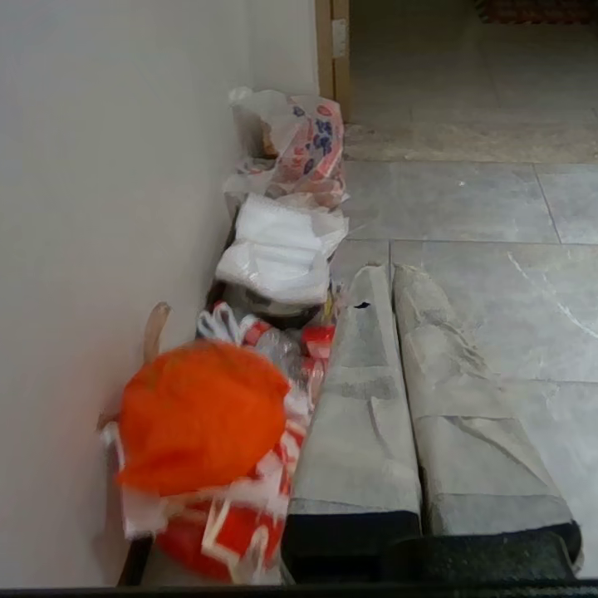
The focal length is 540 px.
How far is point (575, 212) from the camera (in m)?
1.360
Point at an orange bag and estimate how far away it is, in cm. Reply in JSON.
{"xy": [203, 418], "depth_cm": 59.7}
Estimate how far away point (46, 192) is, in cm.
53.6
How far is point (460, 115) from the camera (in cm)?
175.0
